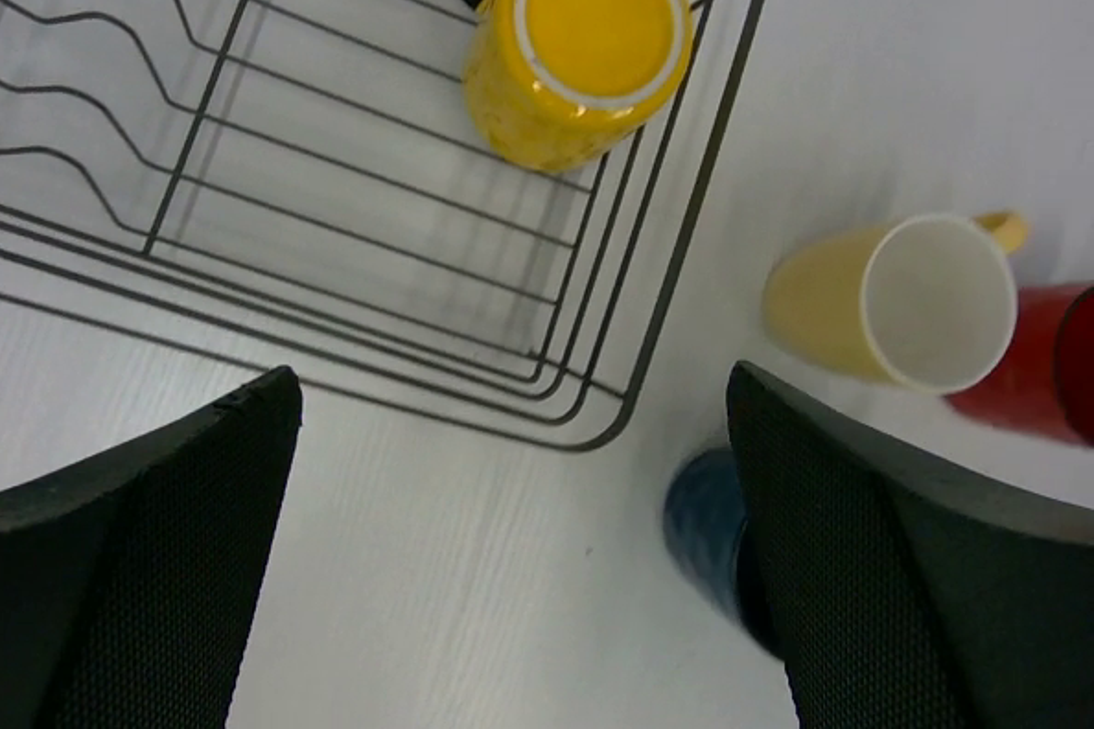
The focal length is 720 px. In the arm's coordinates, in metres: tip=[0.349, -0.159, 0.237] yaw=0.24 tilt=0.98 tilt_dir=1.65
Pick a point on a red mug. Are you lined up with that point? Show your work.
Red mug: at (1039, 389)
Going straight down, the gripper lands at: (413, 361)
Error right in the image ≈ 0.302 m
Error up in the image ≈ -0.015 m
Image right, in the arm's axes = (cos(yaw), sin(yaw)) = (cos(0.24), sin(0.24)) = (0.971, 0.238)
Image up, in the arm's axes = (-sin(yaw), cos(yaw)) = (-0.238, 0.971)
Move = error right * image right + error up * image up = 0.302 * (0.971, 0.238) + (-0.015) * (-0.238, 0.971) = (0.297, 0.057) m
New position = tip + move = (0.349, -0.159) + (0.297, 0.057) = (0.646, -0.102) m
Length of the move = sqrt(0.297^2 + 0.057^2) = 0.302 m
Lined up (within 0.02 m)? 0.302 >= 0.02, so no
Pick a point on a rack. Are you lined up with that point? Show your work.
Rack: at (192, 113)
Going straight down, the gripper lands at: (413, 361)
Error right in the image ≈ -0.109 m
Error up in the image ≈ 0.120 m
Image right, in the arm's axes = (cos(yaw), sin(yaw)) = (cos(0.24), sin(0.24)) = (0.971, 0.238)
Image up, in the arm's axes = (-sin(yaw), cos(yaw)) = (-0.238, 0.971)
Move = error right * image right + error up * image up = -0.109 * (0.971, 0.238) + 0.120 * (-0.238, 0.971) = (-0.134, 0.091) m
New position = tip + move = (0.349, -0.159) + (-0.134, 0.091) = (0.215, -0.068) m
Length of the move = sqrt((-0.134)^2 + 0.091^2) = 0.162 m
Lined up (within 0.02 m)? 0.162 >= 0.02, so no
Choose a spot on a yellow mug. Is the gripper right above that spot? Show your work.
Yellow mug: at (907, 304)
Going straight down, the gripper lands at: (413, 361)
Error right in the image ≈ 0.243 m
Error up in the image ≈ 0.028 m
Image right, in the arm's axes = (cos(yaw), sin(yaw)) = (cos(0.24), sin(0.24)) = (0.971, 0.238)
Image up, in the arm's axes = (-sin(yaw), cos(yaw)) = (-0.238, 0.971)
Move = error right * image right + error up * image up = 0.243 * (0.971, 0.238) + 0.028 * (-0.238, 0.971) = (0.229, 0.085) m
New position = tip + move = (0.349, -0.159) + (0.229, 0.085) = (0.578, -0.074) m
Length of the move = sqrt(0.229^2 + 0.085^2) = 0.244 m
Lined up (within 0.02 m)? 0.244 >= 0.02, so no
